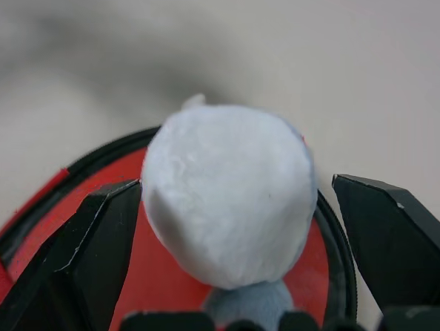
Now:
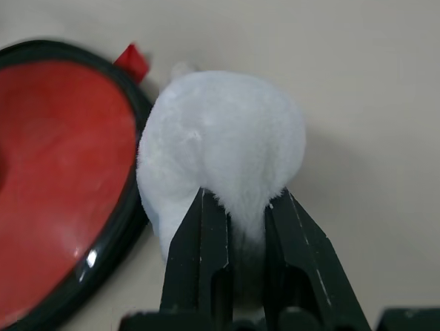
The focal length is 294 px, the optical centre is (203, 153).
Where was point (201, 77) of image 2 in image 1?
moved
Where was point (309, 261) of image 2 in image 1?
on the gripper
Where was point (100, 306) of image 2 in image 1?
out of view
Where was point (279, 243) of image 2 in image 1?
on the gripper
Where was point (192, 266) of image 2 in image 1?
on the gripper
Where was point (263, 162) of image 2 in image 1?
moved
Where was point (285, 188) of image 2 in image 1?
on the gripper
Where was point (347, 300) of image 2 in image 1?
on the gripper
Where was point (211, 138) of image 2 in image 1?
moved
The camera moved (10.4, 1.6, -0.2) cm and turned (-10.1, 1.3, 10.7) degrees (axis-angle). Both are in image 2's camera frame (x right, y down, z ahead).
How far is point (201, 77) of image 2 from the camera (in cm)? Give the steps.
Same point in image 1: it moved, so can't triangulate
Depth by eye ≈ 9.1 cm
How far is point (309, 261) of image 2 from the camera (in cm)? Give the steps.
Same point in image 1: it moves with the camera, so can't triangulate
Depth by eye ≈ 6.1 cm
